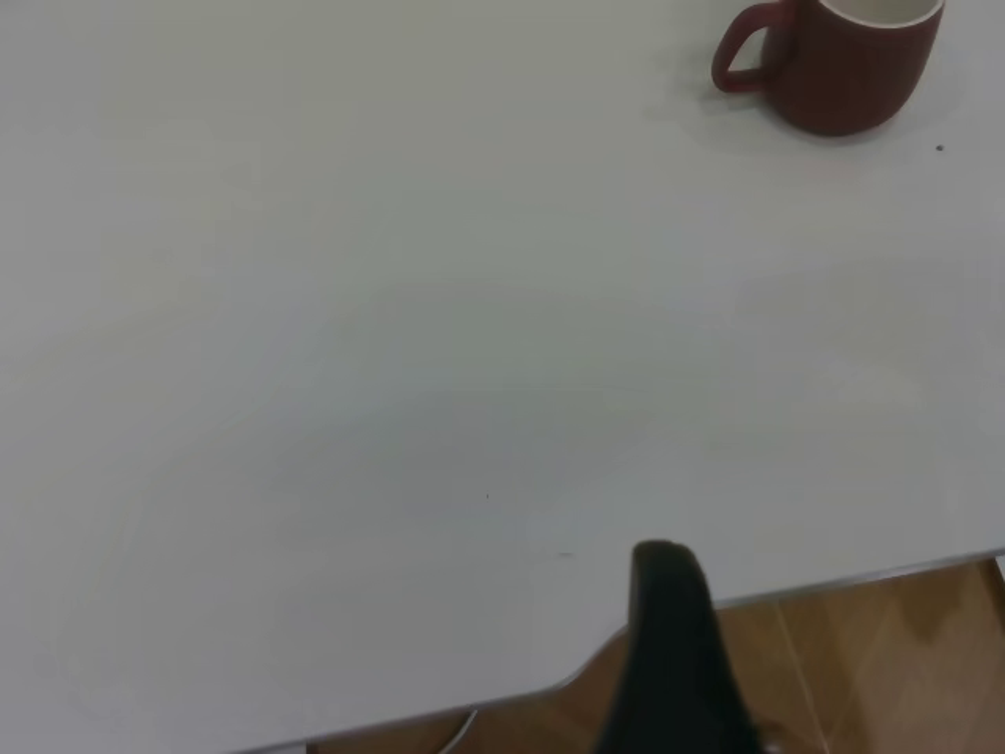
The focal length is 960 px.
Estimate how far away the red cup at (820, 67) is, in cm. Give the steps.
Actual size ≈ 11.8 cm
Edge pixels: (712, 67), (924, 67)
Size in the image = 924 − 712 = 212 px
Depth = focal length × actual size / size in the image = 960 × 11.8 / 212 = 53.4 cm
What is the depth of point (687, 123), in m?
0.60
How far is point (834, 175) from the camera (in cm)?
58.0
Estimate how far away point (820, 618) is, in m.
1.42
